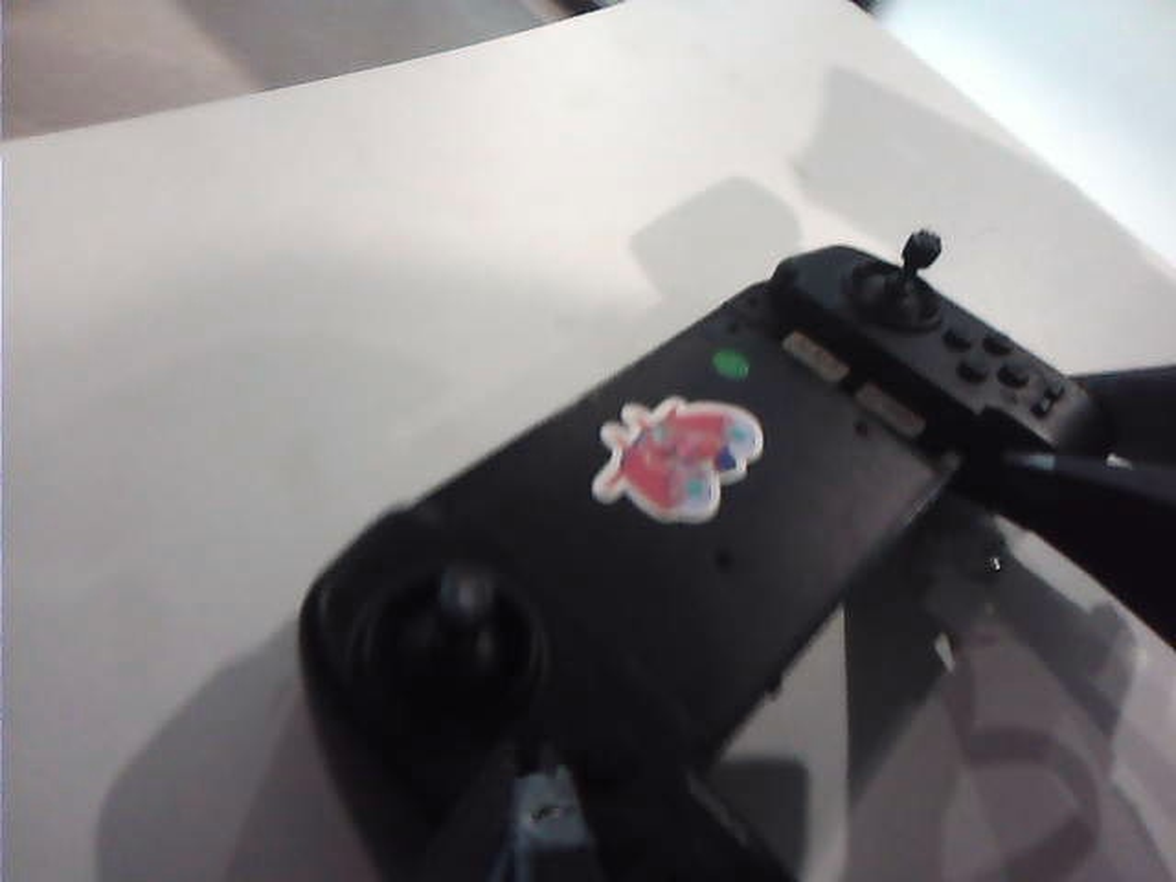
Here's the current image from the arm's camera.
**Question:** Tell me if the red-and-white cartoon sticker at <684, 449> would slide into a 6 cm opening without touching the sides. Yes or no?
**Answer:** Yes.

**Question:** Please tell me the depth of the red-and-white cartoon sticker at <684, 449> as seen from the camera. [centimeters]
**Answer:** 20.9

